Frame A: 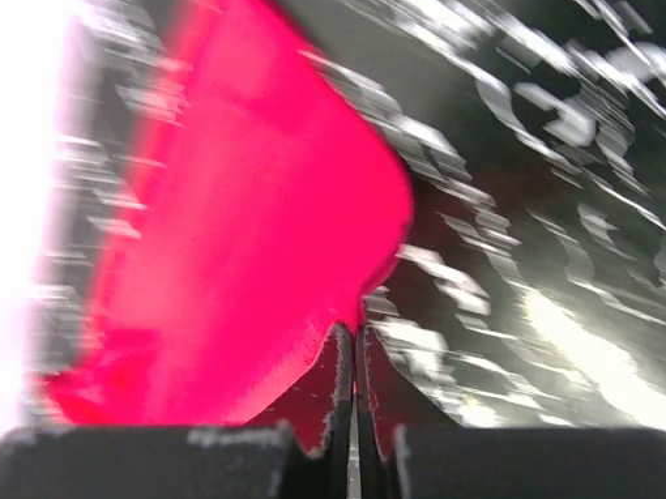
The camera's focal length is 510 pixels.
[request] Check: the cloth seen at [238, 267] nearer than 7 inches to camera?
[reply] No.
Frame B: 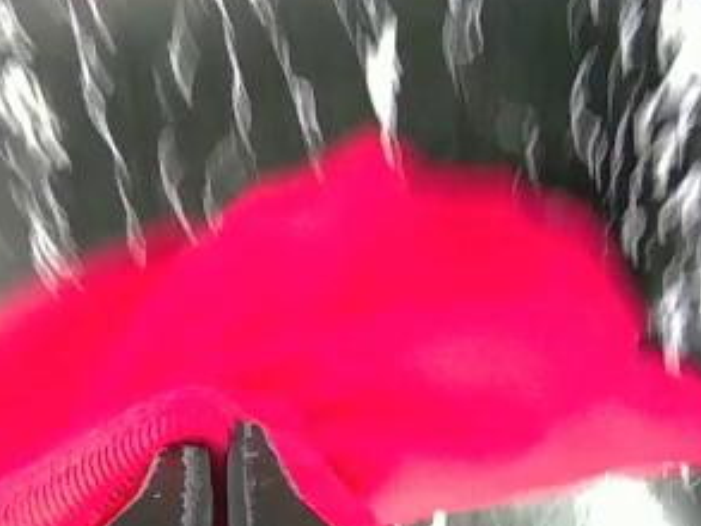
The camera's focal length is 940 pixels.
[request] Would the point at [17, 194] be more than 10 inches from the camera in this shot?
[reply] Yes.
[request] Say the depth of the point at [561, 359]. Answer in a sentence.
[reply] In camera coordinates, the point at [561, 359] has a depth of 15.1 inches.
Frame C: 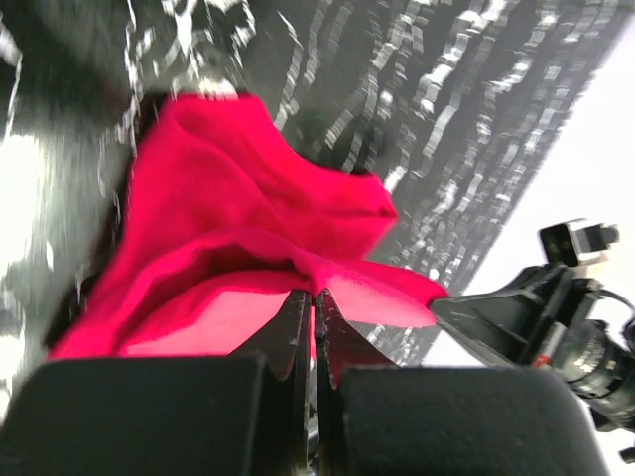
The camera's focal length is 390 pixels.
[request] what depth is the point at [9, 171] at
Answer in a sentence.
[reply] The camera's distance to the point at [9, 171] comes out to 6.3 inches.
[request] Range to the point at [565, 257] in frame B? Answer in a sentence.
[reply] The estimated depth of the point at [565, 257] in frame B from the camera is 15.8 inches.
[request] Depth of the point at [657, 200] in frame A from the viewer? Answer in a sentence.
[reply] Measured from the camera, the point at [657, 200] in frame A is 9.0 inches away.
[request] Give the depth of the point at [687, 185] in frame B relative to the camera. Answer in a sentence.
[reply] The point at [687, 185] in frame B has a depth from the camera of 15.6 inches.
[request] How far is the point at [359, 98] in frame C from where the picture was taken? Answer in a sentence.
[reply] The camera's distance to the point at [359, 98] in frame C comes out to 10.7 inches.
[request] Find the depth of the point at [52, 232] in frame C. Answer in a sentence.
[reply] The z-distance from the camera to the point at [52, 232] in frame C is 7.2 inches.
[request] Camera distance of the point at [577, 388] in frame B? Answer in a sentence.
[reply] The point at [577, 388] in frame B is at a depth of 15.0 inches.
